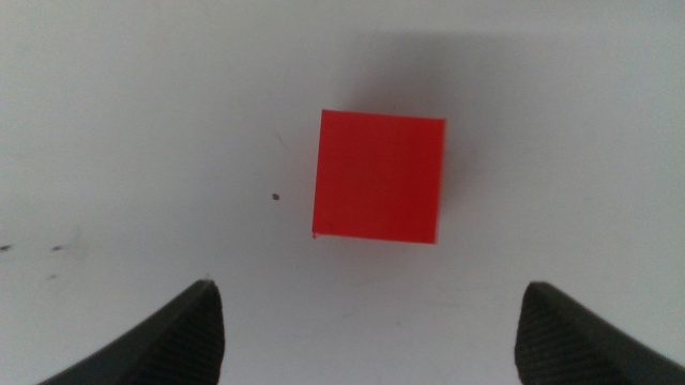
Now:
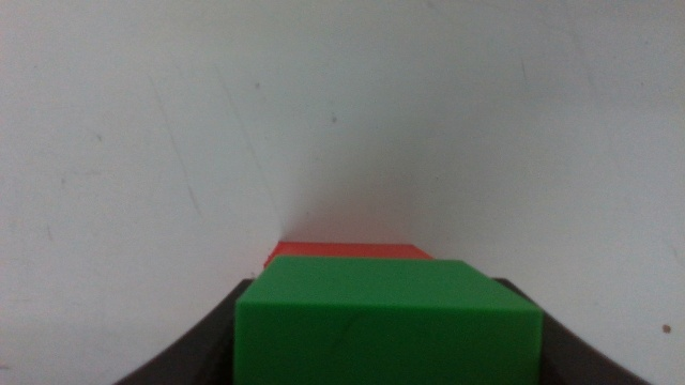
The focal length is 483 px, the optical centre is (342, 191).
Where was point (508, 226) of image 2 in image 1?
[152, 111]
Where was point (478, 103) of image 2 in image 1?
[124, 22]
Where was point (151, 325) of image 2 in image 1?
out of view
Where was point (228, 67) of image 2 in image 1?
out of view
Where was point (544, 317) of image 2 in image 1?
on the gripper
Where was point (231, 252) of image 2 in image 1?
out of view
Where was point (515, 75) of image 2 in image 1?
[150, 0]
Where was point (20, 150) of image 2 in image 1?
out of view
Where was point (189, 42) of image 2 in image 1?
out of view
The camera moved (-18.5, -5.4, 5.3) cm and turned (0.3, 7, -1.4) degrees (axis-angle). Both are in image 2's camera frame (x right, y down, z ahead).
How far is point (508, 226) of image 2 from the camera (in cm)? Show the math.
Match in image 1: (152, 111)
Lens distortion: small
Corrected for the turn = (152, 111) rotated by (-0.3, -7, 1.4) degrees = (82, 103)
Disparity in x = 82 - 508 = -426 px
Pixels from centre = 82 - 342 = -260 px
Depth = (focal length * move right - pixels from centre * move ahead) / disparity = (483 * (-18.5) - (-260) * 5.3) / (-426) = (-8935.5 - (-1378)) / (-426) = -7557.5 / (-426) = 17.7 cm
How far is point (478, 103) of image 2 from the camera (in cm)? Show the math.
Match in image 1: (124, 22)
Lens distortion: small
Corrected for the turn = (124, 22) rotated by (-0.3, -7, 1.4) degrees = (54, 7)
Disparity in x = 54 - 478 = -424 px
Pixels from centre = 54 - 342 = -288 px
Depth = (focal length * move right - pixels from centre * move ahead) / disparity = (483 * (-18.5) - (-288) * 5.3) / (-424) = (-8935.5 - (-1526.4)) / (-424) = -7409.1 / (-424) = 17.5 cm
